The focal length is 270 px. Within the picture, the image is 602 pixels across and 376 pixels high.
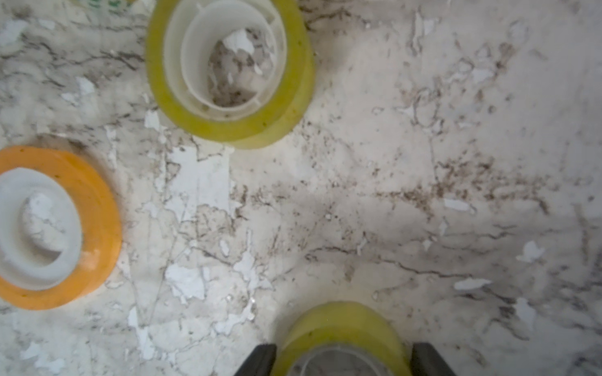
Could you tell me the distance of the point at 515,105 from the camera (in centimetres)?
8.1

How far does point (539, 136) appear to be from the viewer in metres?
0.080

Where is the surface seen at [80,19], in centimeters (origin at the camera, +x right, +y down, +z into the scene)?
(-7.5, -5.4, 11.0)

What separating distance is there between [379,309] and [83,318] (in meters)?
0.113

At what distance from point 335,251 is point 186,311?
5.9cm

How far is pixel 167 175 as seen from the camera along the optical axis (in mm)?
105

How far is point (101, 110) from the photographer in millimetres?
109

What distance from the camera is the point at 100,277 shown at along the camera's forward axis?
107mm

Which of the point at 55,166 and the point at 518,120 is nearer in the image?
the point at 518,120

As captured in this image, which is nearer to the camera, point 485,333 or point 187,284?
point 485,333

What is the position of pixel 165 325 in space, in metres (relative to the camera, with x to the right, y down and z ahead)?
(-0.050, 0.048, 0.107)

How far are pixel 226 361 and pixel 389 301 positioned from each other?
0.210ft

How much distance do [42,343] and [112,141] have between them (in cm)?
8.0

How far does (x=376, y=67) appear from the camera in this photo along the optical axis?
0.294ft

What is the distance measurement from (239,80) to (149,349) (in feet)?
0.324

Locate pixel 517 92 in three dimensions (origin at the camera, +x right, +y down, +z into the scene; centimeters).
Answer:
(7.0, -2.8, 8.1)

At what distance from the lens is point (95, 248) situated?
10.3 centimetres

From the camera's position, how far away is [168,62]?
0.086 metres

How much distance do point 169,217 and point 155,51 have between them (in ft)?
0.165

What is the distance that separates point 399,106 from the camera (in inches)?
3.49
